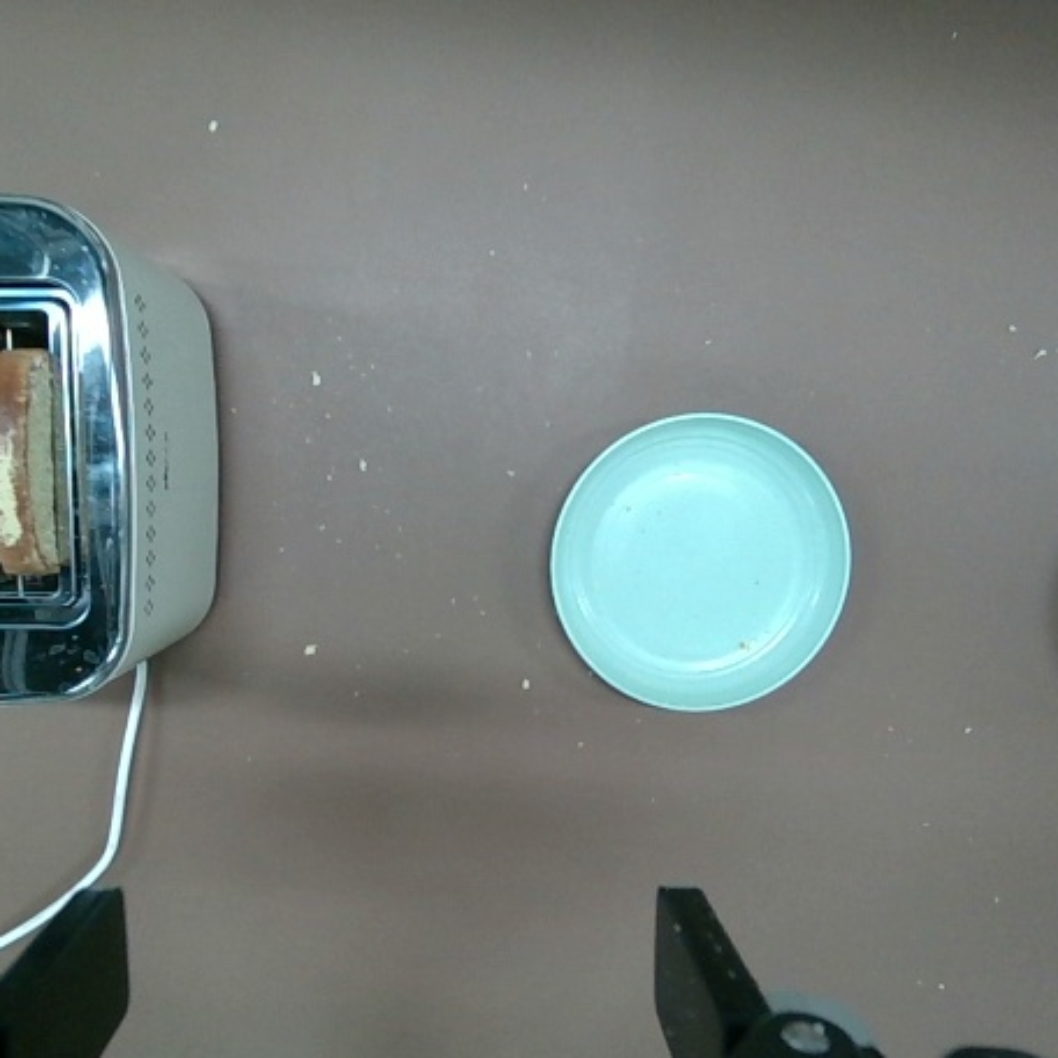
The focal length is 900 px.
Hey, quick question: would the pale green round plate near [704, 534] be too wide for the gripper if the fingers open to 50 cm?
No.
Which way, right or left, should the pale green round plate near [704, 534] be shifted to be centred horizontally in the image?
left
